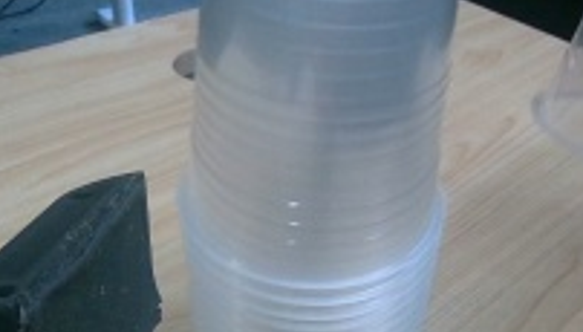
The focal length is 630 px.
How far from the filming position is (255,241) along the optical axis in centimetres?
14.4

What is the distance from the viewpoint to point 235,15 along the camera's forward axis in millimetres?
124

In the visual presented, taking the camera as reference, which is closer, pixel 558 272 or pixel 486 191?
pixel 558 272

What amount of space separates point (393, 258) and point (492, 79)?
1.037 ft

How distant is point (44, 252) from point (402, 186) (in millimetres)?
86

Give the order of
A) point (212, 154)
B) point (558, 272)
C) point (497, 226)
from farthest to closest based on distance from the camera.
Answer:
point (497, 226), point (558, 272), point (212, 154)

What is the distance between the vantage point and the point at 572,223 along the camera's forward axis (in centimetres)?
30.5

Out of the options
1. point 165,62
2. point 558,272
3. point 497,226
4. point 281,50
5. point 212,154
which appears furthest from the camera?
point 165,62

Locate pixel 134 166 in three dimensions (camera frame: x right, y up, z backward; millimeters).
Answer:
(-81, 0, -331)

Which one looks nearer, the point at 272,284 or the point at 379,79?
the point at 379,79

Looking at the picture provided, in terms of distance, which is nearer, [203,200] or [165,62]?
[203,200]

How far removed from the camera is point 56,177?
0.321m

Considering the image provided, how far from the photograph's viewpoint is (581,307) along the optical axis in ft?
0.850

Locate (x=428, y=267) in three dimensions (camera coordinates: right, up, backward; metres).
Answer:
(0.036, -0.027, -0.163)

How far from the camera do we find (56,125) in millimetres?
360

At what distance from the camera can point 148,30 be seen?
466 mm

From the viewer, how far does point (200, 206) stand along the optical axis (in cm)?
15.2

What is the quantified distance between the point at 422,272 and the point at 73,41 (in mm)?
359

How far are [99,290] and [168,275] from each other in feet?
0.646

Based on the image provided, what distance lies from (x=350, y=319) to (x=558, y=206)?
0.208 meters

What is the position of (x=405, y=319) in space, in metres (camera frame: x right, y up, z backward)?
(0.031, -0.041, -0.164)

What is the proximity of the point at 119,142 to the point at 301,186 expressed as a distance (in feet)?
0.768

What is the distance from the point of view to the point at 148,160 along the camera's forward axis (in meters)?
0.336
